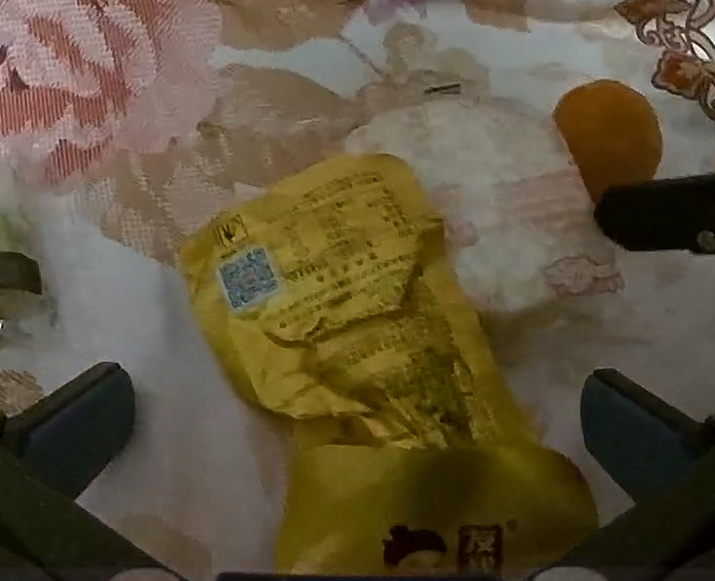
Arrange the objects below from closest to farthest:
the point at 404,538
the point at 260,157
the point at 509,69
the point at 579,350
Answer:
the point at 404,538 → the point at 579,350 → the point at 260,157 → the point at 509,69

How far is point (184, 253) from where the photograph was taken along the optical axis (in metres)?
0.172

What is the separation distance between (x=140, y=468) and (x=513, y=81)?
172 mm

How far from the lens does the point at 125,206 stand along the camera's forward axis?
0.615 feet

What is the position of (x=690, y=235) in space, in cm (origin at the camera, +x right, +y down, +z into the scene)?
(7.5, -1.1, 15.2)

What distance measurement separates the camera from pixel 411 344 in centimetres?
15.2

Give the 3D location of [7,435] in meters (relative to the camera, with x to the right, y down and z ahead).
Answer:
(-0.051, 0.023, 0.098)

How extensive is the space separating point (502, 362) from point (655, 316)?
5.0 cm

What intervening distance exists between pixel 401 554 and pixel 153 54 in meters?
0.167

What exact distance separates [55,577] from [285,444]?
0.302 feet

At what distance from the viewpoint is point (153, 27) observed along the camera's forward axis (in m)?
0.215

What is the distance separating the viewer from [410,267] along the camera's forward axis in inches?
6.29

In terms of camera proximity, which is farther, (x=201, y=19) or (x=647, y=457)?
(x=201, y=19)

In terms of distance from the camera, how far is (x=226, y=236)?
0.169 metres

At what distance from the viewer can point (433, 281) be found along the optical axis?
0.531 feet

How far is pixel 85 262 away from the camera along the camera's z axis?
0.578ft

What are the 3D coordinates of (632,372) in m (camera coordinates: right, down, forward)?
(0.070, 0.022, 0.175)

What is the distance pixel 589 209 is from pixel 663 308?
3.7cm

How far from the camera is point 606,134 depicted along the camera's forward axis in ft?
0.657

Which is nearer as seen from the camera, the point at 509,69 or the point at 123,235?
the point at 123,235

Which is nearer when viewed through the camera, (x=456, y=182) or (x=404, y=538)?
(x=404, y=538)

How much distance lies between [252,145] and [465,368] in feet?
0.317

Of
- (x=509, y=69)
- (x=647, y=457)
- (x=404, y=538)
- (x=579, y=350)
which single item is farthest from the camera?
(x=509, y=69)
